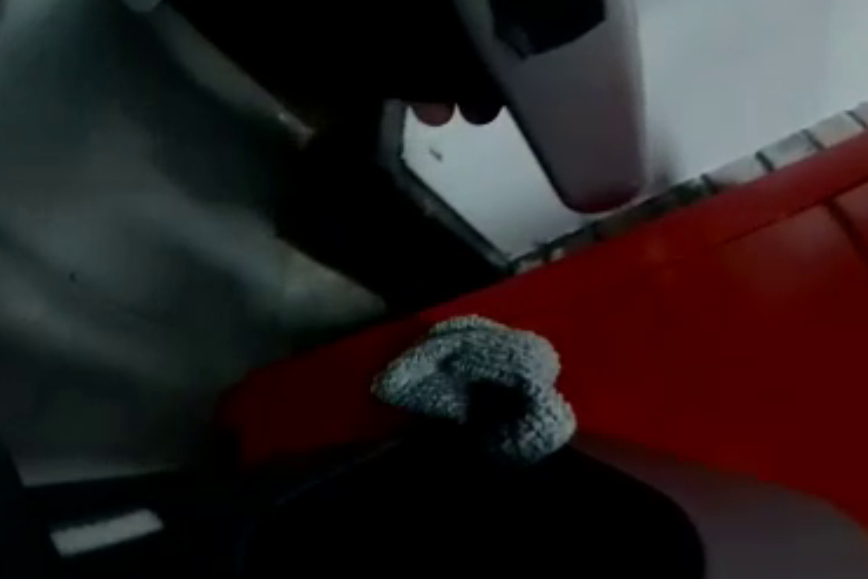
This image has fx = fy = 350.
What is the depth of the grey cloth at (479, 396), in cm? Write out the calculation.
Actual span ≈ 3.4 cm
Edge pixels: (462, 434), (510, 330)
Apparent span = √((510 − 462)² + (434 − 330)²) = 115 px
Distance = focal length × actual span / apparent span = 350 × 3.4 / 115 = 10.3 cm
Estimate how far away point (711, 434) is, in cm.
7.9
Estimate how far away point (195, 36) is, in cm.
30.2
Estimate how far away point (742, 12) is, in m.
0.216
